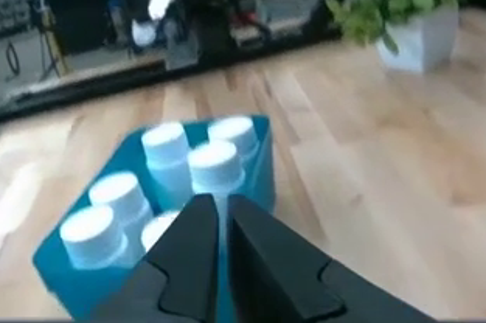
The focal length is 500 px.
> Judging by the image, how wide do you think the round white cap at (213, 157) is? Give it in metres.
Edge to edge, the round white cap at (213, 157) spans 0.035 m.
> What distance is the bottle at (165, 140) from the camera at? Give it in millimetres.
The bottle at (165, 140) is at a depth of 405 mm.
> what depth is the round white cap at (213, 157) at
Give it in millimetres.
The round white cap at (213, 157) sits 359 mm from the camera.
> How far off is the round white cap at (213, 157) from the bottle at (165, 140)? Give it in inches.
As the crow flies, the bottle at (165, 140) to the round white cap at (213, 157) is 2.3 in.
